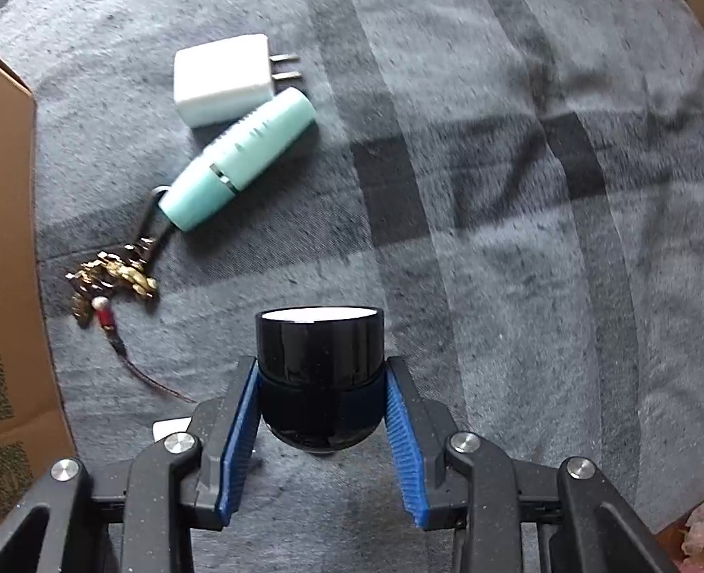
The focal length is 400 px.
Of the point at <306, 384> and the bed located at <521, 139>, the camera is farther from the bed located at <521, 139>.
The depth of the black jar located at <318, 372> is 99 mm.
The range from the camera to the point at <505, 282> is 180 mm.
The 3D distance between the black jar located at <318, 372> and the bed located at <521, 139> comes to 164 mm.
The point at <543, 453> is at a depth of 175 mm.
